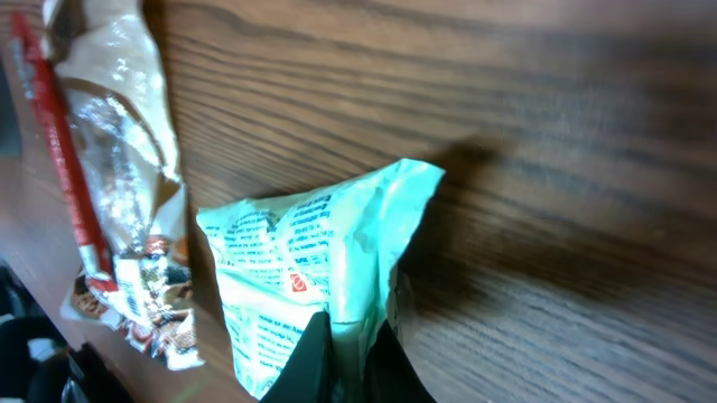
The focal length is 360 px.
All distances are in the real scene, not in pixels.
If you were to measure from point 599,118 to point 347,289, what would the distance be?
0.068 m

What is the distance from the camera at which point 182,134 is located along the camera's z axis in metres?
0.184

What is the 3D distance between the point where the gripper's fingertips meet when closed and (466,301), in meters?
0.038

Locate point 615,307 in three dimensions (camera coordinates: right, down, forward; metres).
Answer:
(0.063, 0.026, 0.087)

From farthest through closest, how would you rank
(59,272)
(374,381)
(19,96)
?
(59,272) > (19,96) > (374,381)

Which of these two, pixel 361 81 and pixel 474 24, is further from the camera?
pixel 361 81

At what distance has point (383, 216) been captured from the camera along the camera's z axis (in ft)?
0.293

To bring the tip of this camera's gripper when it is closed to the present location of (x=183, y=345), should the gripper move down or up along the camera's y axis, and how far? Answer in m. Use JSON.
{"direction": "down", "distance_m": 0.043}

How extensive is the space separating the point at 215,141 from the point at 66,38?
0.316ft

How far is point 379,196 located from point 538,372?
70mm

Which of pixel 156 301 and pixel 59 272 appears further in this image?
pixel 59 272

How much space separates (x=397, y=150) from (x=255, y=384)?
0.100 m

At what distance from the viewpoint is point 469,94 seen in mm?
95

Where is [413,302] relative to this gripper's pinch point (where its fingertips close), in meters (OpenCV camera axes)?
(0.020, 0.000, 0.028)

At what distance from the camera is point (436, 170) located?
89 millimetres

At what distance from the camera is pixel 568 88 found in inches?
3.22

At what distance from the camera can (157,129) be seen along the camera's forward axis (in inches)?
7.20

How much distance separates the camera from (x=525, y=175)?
0.301 feet

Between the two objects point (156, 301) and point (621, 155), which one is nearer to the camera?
point (621, 155)

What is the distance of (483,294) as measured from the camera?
0.107 meters

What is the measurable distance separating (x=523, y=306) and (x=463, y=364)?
0.103 ft

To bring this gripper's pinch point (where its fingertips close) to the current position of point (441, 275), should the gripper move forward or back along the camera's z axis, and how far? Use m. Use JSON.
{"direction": "forward", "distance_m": 0.019}

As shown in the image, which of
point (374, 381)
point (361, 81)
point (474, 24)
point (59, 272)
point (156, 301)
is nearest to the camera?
point (374, 381)

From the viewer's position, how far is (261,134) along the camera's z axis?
14.8 cm

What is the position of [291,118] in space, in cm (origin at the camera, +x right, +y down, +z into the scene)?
(-2.4, -3.0, 13.5)

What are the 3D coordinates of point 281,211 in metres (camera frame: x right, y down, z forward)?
(-0.023, 0.003, 0.115)

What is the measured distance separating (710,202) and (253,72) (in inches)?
5.52
